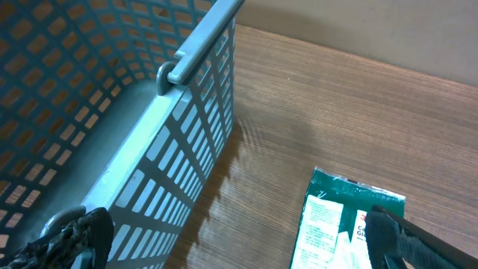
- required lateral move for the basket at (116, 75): left
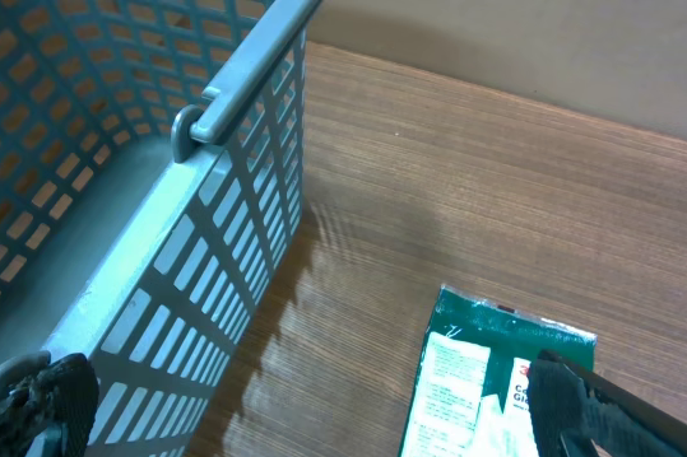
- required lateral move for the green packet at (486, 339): right
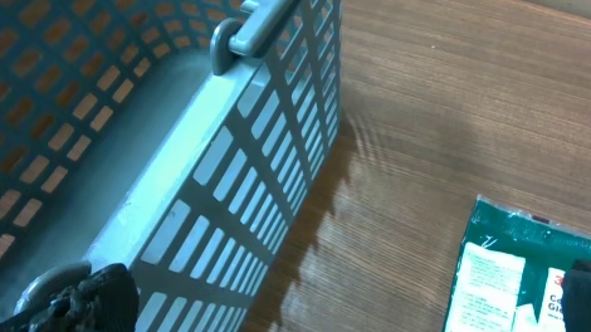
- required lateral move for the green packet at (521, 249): right
